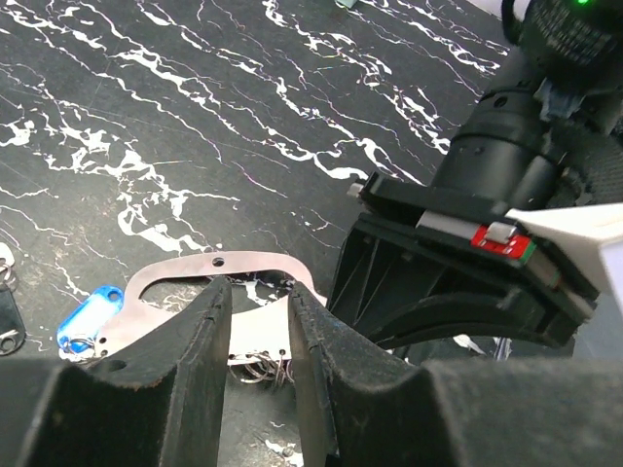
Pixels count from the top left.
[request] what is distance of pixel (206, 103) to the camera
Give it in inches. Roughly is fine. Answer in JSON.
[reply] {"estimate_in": 14}
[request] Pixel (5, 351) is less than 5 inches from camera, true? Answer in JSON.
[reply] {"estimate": false}
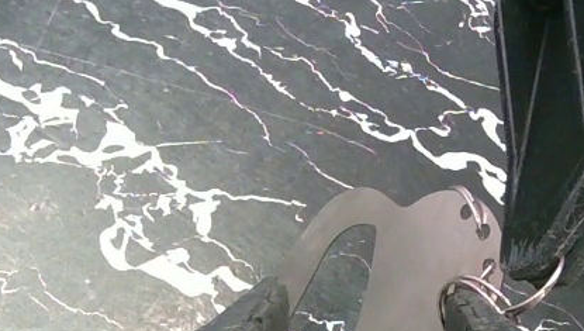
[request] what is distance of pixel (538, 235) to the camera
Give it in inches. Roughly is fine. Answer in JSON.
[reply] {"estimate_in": 5}
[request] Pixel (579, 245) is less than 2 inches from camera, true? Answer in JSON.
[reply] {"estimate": false}
